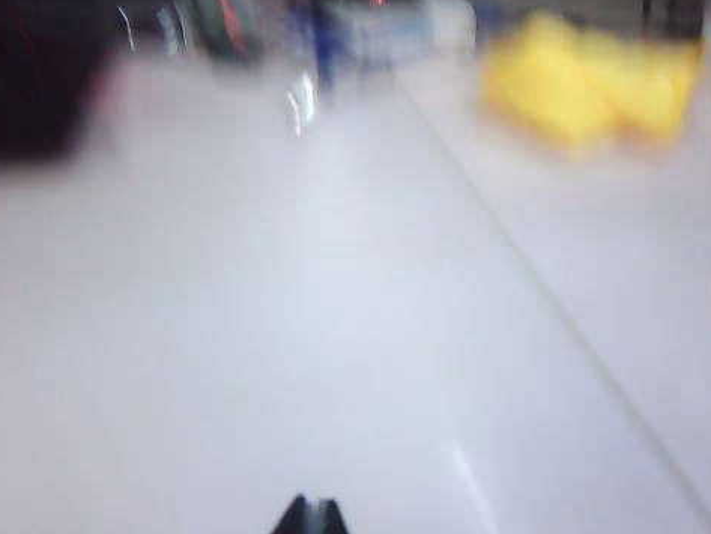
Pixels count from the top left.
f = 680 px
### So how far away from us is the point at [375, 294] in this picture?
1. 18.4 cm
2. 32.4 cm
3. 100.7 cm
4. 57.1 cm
2.

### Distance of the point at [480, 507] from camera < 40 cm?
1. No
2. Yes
2.

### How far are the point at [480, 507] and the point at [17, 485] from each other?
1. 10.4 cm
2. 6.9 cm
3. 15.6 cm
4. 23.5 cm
3.

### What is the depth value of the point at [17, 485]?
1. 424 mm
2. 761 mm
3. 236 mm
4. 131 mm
3.

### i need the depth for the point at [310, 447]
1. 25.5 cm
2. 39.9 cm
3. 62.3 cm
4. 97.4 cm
1.

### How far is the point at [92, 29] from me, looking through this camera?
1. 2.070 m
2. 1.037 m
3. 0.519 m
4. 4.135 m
3.

